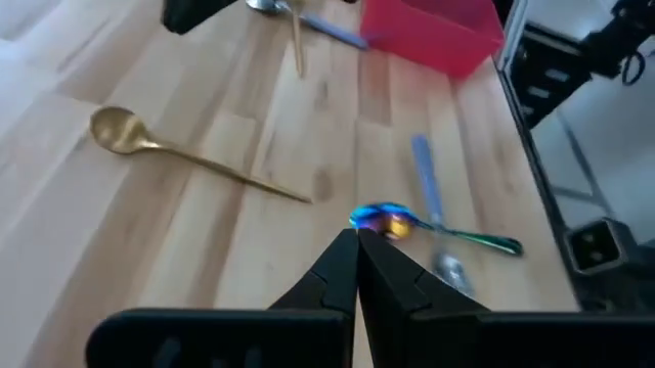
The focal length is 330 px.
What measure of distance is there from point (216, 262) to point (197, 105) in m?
0.153

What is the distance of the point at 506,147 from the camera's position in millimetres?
407

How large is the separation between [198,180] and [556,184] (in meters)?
0.394

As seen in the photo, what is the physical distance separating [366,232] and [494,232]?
10.62 inches

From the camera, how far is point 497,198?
1.151ft

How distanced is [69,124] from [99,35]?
116 mm

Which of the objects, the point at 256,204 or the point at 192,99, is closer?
the point at 256,204

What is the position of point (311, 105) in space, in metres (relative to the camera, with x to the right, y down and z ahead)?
(-0.019, -0.085, 0.349)

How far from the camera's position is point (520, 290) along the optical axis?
293 mm

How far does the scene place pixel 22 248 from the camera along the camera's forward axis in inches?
7.96

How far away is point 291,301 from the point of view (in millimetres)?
61

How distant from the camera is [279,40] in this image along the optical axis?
396mm

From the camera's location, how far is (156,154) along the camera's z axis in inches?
10.43

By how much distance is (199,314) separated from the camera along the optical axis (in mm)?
35

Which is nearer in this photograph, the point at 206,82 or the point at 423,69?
the point at 206,82

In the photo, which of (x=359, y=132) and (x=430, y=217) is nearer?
(x=430, y=217)

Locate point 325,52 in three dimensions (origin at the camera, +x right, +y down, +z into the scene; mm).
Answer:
(-5, -166, 409)
